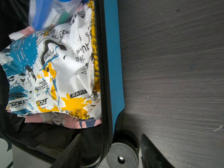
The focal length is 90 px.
How far ahead, along the approach direction, is the wheel at (121, 158) from the gripper fingers? No need to be exact. Use a full sentence.
Along the tool axis, the wheel at (121, 158) sits beyond the tool tip by 1 inch.

how much to move the arm left or right and up or down so it lines up with the wheel at (121, 158)
No need to be exact. Use a full sentence.
The sideways and vertical offset from the gripper's axis to the wheel at (121, 158) is 1 inch to the right and 4 inches down.

